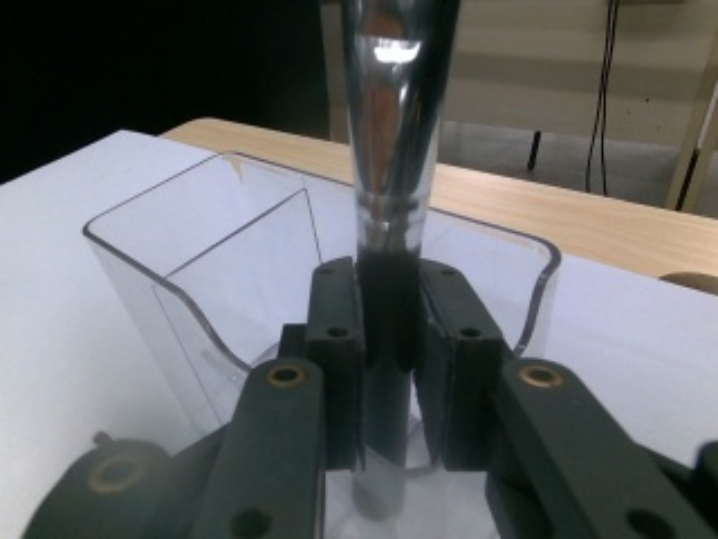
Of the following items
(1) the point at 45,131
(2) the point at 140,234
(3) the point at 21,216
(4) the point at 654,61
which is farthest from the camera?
(4) the point at 654,61

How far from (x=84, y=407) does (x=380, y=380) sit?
18.7cm

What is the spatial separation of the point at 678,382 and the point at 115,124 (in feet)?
2.917

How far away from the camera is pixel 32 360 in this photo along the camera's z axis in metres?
0.251

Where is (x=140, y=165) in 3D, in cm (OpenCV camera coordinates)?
(-20.1, -9.6, 43.9)

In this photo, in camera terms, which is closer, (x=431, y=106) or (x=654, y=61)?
(x=431, y=106)

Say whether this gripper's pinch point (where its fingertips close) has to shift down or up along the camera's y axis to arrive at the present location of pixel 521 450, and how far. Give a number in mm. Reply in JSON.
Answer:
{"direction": "down", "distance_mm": 16}

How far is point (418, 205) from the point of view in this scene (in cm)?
8.2

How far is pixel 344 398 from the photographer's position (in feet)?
0.249

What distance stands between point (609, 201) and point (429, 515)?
0.311 meters

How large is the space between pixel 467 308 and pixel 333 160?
0.378 meters

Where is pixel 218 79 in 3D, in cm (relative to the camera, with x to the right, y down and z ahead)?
(-28.8, -38.9, 98.5)

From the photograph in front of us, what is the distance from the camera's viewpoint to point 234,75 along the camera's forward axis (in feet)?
3.329

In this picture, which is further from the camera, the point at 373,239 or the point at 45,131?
the point at 45,131

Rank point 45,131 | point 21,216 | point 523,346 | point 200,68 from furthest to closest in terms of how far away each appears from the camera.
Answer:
point 200,68 > point 45,131 > point 21,216 > point 523,346

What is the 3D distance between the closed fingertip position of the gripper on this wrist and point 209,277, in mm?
55

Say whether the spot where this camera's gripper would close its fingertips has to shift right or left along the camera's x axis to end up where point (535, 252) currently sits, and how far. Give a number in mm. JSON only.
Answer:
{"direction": "right", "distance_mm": 36}

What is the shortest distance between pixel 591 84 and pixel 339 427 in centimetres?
134.5

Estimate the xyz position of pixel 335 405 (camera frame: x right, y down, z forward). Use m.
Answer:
(-0.004, 0.021, 0.076)

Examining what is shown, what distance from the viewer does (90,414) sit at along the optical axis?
0.217m

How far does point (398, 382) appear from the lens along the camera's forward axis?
96 millimetres

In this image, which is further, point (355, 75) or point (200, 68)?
point (200, 68)

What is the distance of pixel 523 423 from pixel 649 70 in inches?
52.28

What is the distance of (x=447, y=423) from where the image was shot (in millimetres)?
77

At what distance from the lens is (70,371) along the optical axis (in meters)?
0.241

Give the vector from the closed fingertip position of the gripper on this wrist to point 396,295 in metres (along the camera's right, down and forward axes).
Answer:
(0.002, -0.002, -0.022)

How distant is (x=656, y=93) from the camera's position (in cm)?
114.5
